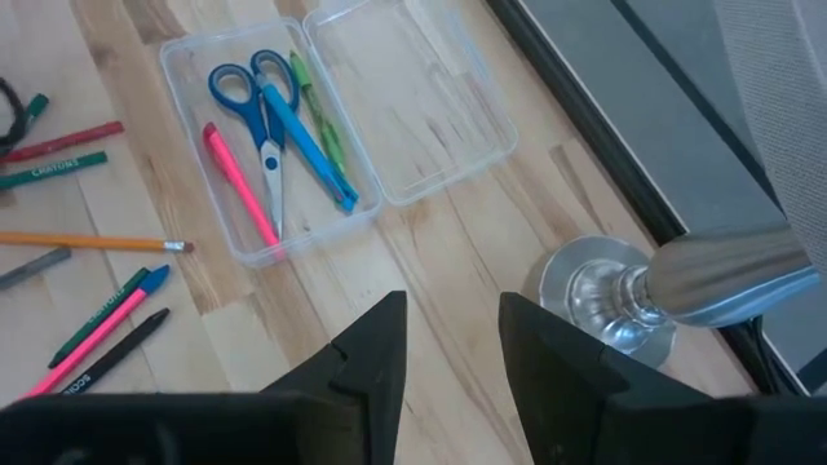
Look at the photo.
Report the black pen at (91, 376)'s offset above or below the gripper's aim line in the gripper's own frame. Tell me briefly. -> About 13.9cm down.
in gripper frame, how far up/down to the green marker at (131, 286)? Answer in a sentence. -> Shift 9.1cm down.
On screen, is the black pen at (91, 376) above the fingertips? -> No.
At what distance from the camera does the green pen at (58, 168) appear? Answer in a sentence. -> That's 33.4cm.
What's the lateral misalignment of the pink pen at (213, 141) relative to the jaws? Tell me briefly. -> Estimate: 18.4cm to the left.
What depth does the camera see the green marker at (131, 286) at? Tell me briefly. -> Roughly 31.5cm from the viewpoint.
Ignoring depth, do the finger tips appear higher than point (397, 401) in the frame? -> Yes.
